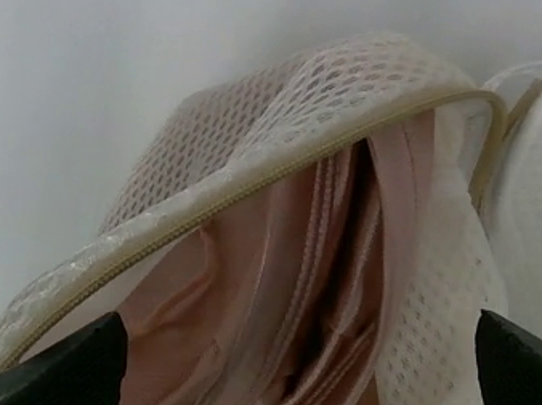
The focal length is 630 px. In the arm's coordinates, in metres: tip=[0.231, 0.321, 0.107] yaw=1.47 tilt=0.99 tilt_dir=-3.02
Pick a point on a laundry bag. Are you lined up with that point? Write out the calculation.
Laundry bag: at (297, 266)
Going straight down, the gripper lands at: (326, 322)
Gap right in the picture ≈ -0.007 m
Gap up in the picture ≈ 0.015 m
Picture right, in the arm's axes = (cos(yaw), sin(yaw)) = (cos(1.47), sin(1.47)) = (0.101, 0.995)
Picture up, in the arm's axes = (-sin(yaw), cos(yaw)) = (-0.995, 0.101)
Move = gap right · picture right + gap up · picture up = -0.007 · (0.101, 0.995) + 0.015 · (-0.995, 0.101) = (-0.016, -0.005) m
Goal = tip + move = (0.231, 0.321) + (-0.016, -0.005) = (0.215, 0.316) m
Distance to move = √((-0.016)² + (-0.005)²) = 0.017 m
Lined up (within 0.02 m)? 0.017 < 0.02, so yes
